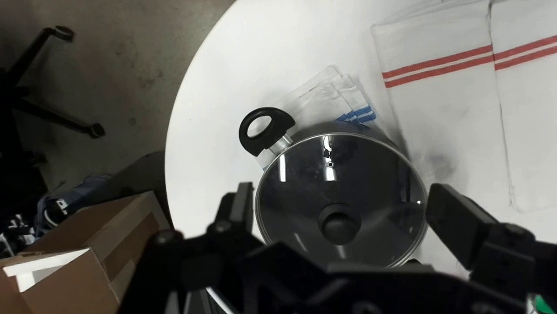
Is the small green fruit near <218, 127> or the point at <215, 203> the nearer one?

Can't see any small green fruit.

